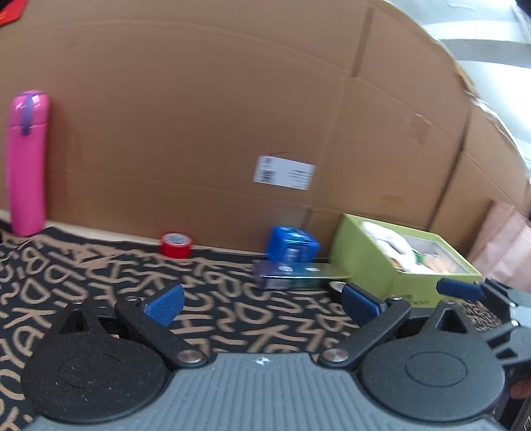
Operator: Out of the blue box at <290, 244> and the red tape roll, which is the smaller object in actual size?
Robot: the red tape roll
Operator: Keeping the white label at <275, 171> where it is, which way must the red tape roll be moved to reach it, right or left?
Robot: right
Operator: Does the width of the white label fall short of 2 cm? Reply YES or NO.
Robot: NO
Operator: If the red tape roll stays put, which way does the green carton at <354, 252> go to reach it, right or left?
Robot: left
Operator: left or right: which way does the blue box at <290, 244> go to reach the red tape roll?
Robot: left
